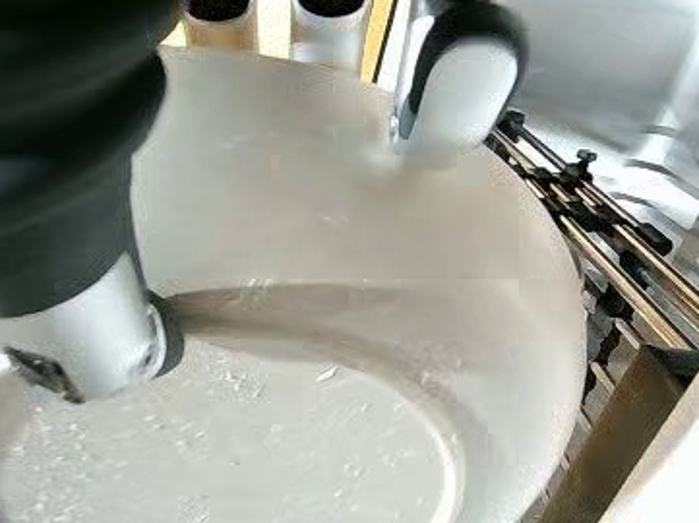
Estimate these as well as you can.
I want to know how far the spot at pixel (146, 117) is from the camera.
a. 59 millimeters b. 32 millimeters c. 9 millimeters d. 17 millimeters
a

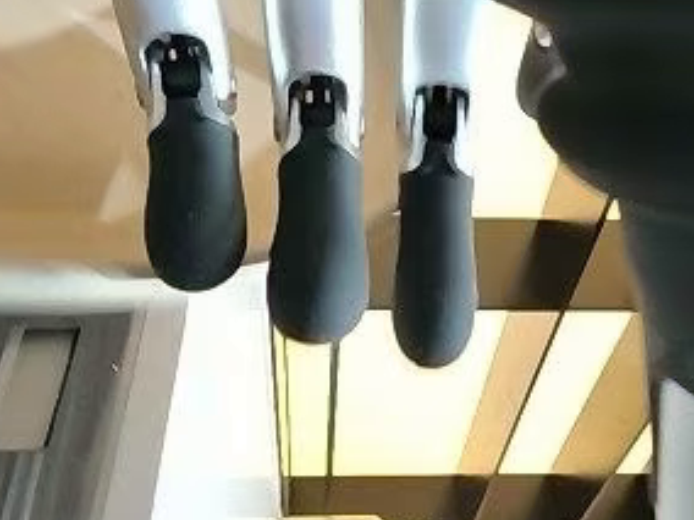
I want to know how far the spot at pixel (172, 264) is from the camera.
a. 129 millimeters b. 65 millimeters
a

